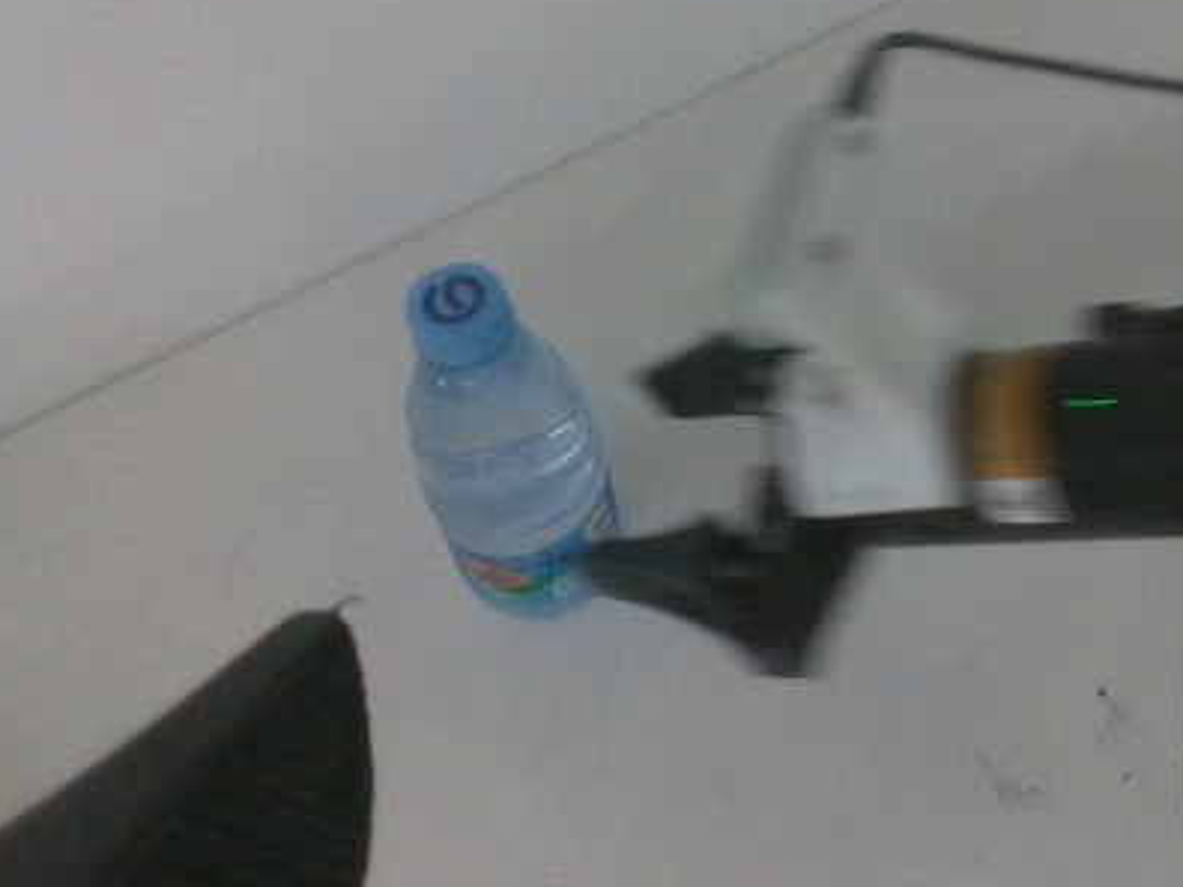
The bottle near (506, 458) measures 6 centimeters across.
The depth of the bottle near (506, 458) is 43 centimeters.
